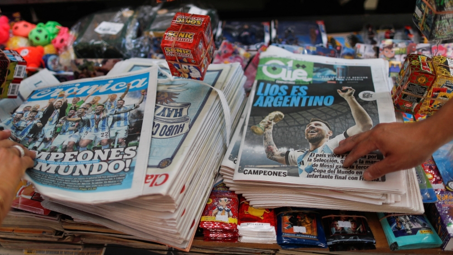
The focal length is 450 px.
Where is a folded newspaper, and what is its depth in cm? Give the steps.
Pixel: (173, 156)
Edge pixels: (132, 233), (222, 65)
Span in pixels = √((222 − 132)² + (233 − 65)²) = 191 px
Actual span ≈ 32.9 cm
Depth = focal length × actual span ÷ span in pixels = 450 × 32.9 ÷ 191 = 77.5 cm
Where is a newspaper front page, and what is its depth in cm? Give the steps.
Pixel: (313, 120)
Edge pixels: (239, 157), (387, 84)
Span in pixels = √((387 − 239)² + (157 − 84)²) = 165 px
Actual span ≈ 31.6 cm
Depth = focal length × actual span ÷ span in pixels = 450 × 31.6 ÷ 165 = 86.2 cm
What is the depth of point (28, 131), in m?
0.862
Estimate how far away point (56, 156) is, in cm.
80.2
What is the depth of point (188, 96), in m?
0.864
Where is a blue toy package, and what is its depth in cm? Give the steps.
Pixel: (409, 231)
Edge pixels: (380, 223), (442, 241)
Span in pixels = √((442 − 380)² + (241 − 223)²) = 65 px
Actual span ≈ 10.8 cm
Depth = focal length × actual span ÷ span in pixels = 450 × 10.8 ÷ 65 = 74.8 cm
